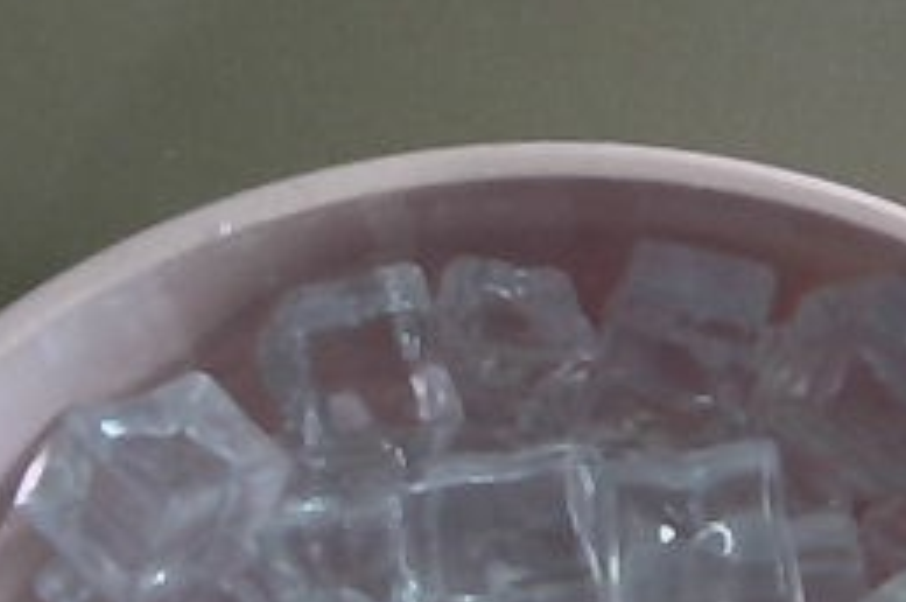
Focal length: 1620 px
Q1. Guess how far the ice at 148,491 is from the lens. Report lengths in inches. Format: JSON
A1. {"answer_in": 8.1}

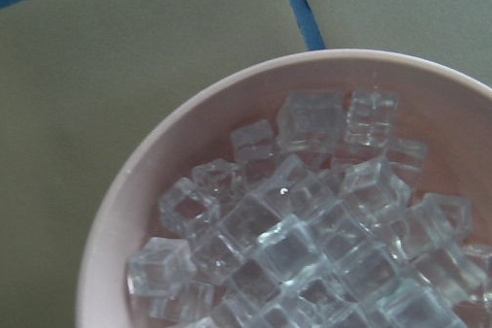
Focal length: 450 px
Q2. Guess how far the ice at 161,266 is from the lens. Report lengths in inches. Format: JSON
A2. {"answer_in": 7.9}

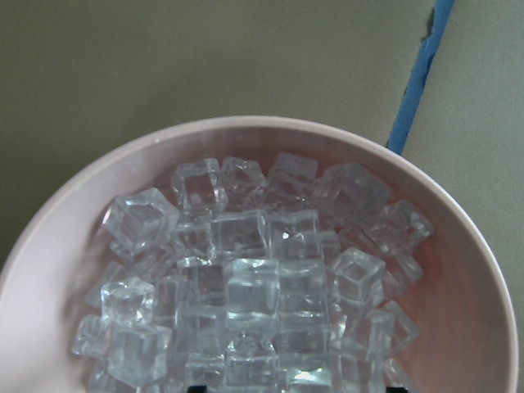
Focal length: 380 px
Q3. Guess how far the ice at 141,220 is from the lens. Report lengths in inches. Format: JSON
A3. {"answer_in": 6.6}

